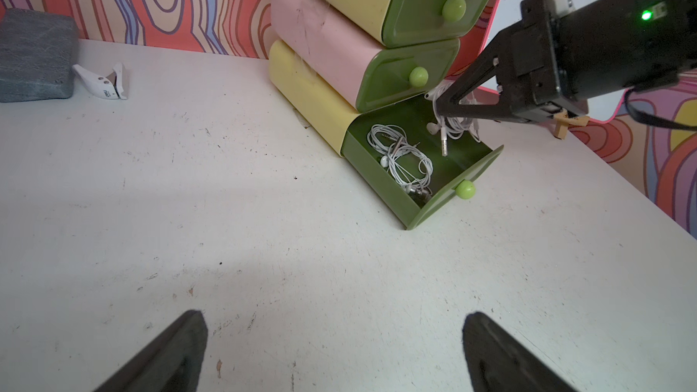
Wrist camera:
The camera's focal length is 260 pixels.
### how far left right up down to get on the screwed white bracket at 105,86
294 millimeters left; 42 millimeters up

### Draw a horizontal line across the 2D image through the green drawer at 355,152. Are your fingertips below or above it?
Below

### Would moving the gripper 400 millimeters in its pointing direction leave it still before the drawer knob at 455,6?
No

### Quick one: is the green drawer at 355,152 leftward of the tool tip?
No

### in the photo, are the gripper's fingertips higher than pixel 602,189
No

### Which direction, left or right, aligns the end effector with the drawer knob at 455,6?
Right

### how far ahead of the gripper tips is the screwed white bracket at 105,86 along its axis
275 millimeters

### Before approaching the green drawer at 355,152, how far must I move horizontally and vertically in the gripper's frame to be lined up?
20 millimeters right; 30 millimeters down

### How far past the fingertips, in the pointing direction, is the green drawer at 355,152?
247 millimeters

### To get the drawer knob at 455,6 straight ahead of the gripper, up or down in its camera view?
Up

